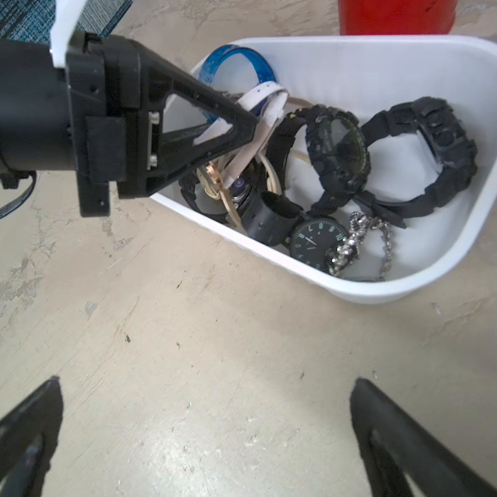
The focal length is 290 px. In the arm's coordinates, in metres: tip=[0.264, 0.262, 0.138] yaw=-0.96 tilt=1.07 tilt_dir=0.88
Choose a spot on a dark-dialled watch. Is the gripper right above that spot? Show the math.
Dark-dialled watch: at (316, 241)
Where the gripper would land: (291, 414)
Error right in the picture ≈ 0.037 m
Error up in the picture ≈ 0.095 m
Picture right, in the arm's axes = (cos(yaw), sin(yaw)) = (cos(-0.96), sin(-0.96)) = (0.574, -0.819)
Picture up, in the arm's axes = (-sin(yaw), cos(yaw)) = (0.819, 0.574)
Move = error right · picture right + error up · picture up = 0.037 · (0.574, -0.819) + 0.095 · (0.819, 0.574) = (0.099, 0.024) m
New position = tip + move = (0.264, 0.262) + (0.099, 0.024) = (0.363, 0.286) m
Length of the move = √(0.099² + 0.024²) = 0.102 m
Lined up (within 0.02 m)? 0.102 ≥ 0.02, so no
